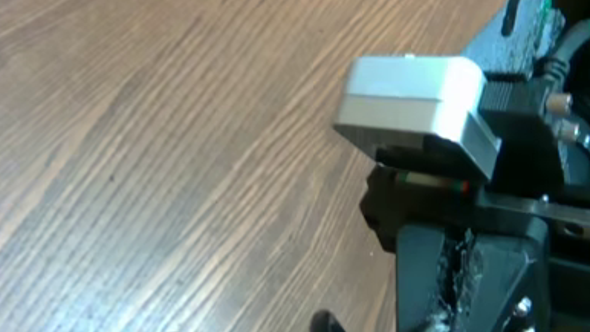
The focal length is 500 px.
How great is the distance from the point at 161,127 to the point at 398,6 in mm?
335

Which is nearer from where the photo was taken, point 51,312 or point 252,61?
point 51,312

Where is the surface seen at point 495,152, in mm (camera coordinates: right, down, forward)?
(61, -4, 148)

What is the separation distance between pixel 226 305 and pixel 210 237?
55 millimetres

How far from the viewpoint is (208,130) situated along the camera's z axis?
1.456 feet

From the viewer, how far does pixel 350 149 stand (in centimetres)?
47.8

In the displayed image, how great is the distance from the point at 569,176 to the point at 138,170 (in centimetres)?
32.2

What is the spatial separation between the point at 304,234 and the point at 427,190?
24.4 centimetres

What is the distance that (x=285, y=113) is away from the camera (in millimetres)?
476

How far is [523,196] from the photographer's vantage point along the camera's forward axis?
0.563 ft

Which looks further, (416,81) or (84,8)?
(84,8)

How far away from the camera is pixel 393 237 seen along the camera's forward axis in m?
0.20

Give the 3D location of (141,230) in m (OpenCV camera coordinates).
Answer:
(-0.117, 0.049, 0.384)

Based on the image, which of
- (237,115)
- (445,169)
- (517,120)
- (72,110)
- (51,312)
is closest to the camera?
(517,120)

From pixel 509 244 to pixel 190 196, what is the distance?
29.3cm

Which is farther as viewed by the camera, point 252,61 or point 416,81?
point 252,61

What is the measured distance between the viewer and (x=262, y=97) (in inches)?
18.85

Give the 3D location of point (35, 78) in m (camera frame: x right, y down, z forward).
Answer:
(-0.214, -0.072, 0.420)

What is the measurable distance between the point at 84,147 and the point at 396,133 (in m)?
0.33

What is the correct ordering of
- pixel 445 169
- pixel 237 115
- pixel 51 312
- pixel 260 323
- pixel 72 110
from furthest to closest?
pixel 237 115 → pixel 72 110 → pixel 260 323 → pixel 51 312 → pixel 445 169

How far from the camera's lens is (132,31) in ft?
1.55

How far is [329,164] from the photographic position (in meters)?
0.46

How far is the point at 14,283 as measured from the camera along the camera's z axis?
1.119 feet
